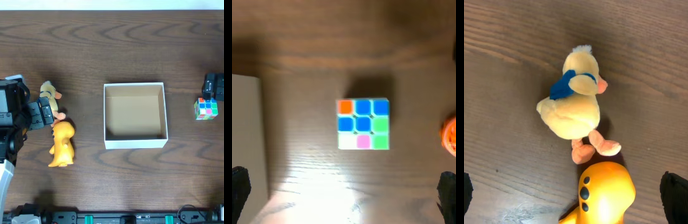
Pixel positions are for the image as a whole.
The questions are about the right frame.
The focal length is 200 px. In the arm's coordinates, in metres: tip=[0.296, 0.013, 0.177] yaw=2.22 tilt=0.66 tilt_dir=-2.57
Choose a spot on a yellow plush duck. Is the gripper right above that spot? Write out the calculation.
Yellow plush duck: pixel (572, 106)
Where the gripper would land: (553, 163)
Error right in the image ≈ 0.018 m
Error up in the image ≈ 0.067 m
Image right, in the arm's axes = (cos(yaw), sin(yaw)) = (cos(2.22), sin(2.22)) = (-0.605, 0.797)
Image up, in the arm's axes = (-sin(yaw), cos(yaw)) = (-0.797, -0.605)
Move = error right * image right + error up * image up = 0.018 * (-0.605, 0.797) + 0.067 * (-0.797, -0.605) = (-0.064, -0.026) m
New position = tip + move = (0.296, 0.013) + (-0.064, -0.026) = (0.232, -0.013) m
Distance to move = sqrt((-0.064)^2 + (-0.026)^2) = 0.069 m
Lined up (within 0.02 m)? 0.069 >= 0.02, so no
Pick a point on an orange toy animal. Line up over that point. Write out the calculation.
Orange toy animal: pixel (604, 194)
Where the gripper would land: (553, 163)
Error right in the image ≈ 0.055 m
Error up in the image ≈ -0.029 m
Image right, in the arm's axes = (cos(yaw), sin(yaw)) = (cos(2.22), sin(2.22)) = (-0.605, 0.797)
Image up, in the arm's axes = (-sin(yaw), cos(yaw)) = (-0.797, -0.605)
Move = error right * image right + error up * image up = 0.055 * (-0.605, 0.797) + (-0.029) * (-0.797, -0.605) = (-0.010, 0.061) m
New position = tip + move = (0.296, 0.013) + (-0.010, 0.061) = (0.286, 0.074) m
Distance to move = sqrt((-0.010)^2 + 0.061^2) = 0.062 m
Lined up already (within 0.02 m)? 0.062 >= 0.02, so no
